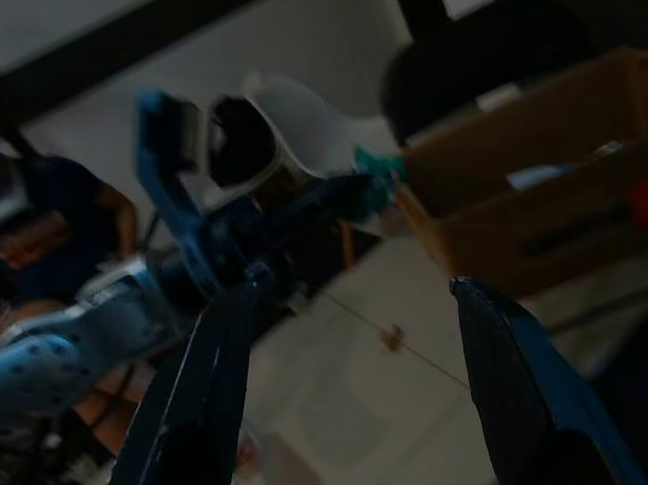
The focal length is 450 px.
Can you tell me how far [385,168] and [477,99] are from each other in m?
0.677

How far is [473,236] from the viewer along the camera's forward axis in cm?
55.7

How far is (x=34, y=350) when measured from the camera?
0.241 metres

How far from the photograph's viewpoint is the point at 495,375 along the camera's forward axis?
0.281 ft

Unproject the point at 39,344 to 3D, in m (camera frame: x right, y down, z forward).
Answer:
(-0.154, 0.055, 0.241)

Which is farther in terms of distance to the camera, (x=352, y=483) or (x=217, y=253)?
(x=352, y=483)

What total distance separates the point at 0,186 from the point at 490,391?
4.708 feet

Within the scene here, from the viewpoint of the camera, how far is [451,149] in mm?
794

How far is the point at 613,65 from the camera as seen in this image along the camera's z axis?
0.738m

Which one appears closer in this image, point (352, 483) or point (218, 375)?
point (218, 375)

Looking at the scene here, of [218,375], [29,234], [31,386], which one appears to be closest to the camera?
[218,375]

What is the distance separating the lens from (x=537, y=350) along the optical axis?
0.256 ft

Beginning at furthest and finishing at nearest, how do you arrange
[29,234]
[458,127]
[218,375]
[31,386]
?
[29,234] → [458,127] → [31,386] → [218,375]

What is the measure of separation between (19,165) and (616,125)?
1428 mm

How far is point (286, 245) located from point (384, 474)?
0.792m

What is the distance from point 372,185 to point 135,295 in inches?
6.20

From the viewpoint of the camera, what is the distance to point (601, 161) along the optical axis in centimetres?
52.3

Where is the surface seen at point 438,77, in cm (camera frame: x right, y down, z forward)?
(22.4, -32.4, 86.8)

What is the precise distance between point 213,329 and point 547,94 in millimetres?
830

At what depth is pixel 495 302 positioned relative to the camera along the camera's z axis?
0.092 metres

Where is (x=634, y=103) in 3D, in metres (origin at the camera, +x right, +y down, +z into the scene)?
(0.530, -0.238, 0.759)

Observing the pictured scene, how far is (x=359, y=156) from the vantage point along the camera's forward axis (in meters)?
0.287
